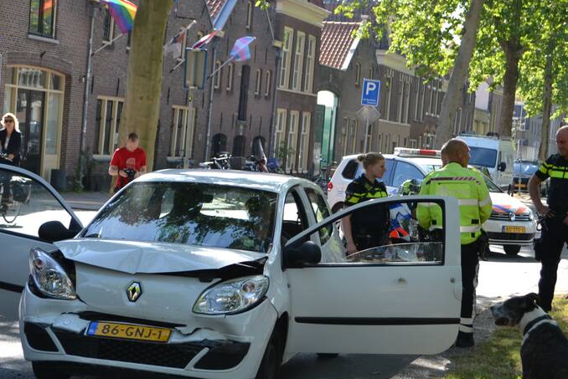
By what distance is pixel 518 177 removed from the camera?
57.8 m

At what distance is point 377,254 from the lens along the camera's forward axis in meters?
7.90

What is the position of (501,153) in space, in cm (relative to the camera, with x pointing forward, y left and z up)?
(4083, -744, 123)

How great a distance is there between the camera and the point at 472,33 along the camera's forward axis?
3312 cm

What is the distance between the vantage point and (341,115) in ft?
194

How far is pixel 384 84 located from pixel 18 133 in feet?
154

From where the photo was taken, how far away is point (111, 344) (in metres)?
7.00

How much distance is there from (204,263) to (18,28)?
22.9 meters

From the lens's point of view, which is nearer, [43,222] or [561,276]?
[43,222]

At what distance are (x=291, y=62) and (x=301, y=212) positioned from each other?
42901 millimetres

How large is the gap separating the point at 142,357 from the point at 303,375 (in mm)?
2107

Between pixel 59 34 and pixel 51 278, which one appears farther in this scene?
pixel 59 34

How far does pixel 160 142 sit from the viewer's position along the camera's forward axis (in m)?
38.7

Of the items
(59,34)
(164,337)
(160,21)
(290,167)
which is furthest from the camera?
(290,167)

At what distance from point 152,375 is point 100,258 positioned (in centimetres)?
79

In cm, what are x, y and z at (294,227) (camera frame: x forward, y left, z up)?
(866, -8, -28)

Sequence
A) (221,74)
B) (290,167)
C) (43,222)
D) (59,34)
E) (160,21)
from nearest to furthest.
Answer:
(43,222)
(160,21)
(59,34)
(221,74)
(290,167)

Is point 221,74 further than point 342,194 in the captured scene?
Yes

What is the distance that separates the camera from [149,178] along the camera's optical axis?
858cm

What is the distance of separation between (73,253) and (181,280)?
2.51 feet

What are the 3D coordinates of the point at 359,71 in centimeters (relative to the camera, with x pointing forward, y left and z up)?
(6158, -391, 609)

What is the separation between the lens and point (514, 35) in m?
44.2

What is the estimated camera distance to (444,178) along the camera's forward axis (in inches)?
401
